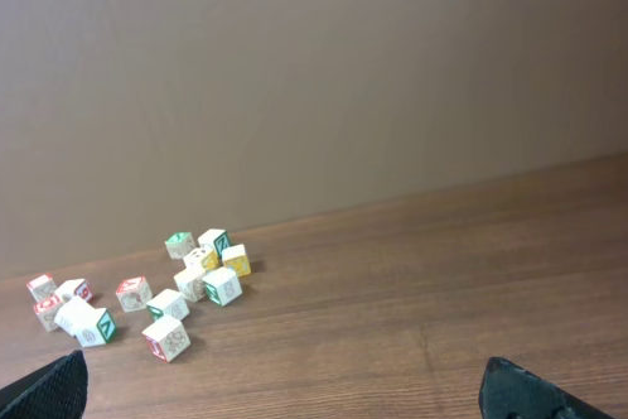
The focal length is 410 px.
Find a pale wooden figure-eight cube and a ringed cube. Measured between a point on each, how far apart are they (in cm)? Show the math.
Pale wooden figure-eight cube: pixel (221, 282), depth ≈ 46.1 cm
Ringed cube: pixel (134, 294), depth ≈ 49.6 cm
Difference in the image plane ≈ 11.3 cm
Depth difference = 49.6 - 46.1 = 3.5 cm
Distance = sqrt(difference in the image plane^2 + depth difference^2) = sqrt(11.3^2 + 3.5^2) = 11.8 cm
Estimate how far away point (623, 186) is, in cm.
49.1
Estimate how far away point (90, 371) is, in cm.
41.7
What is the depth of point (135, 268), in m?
0.619
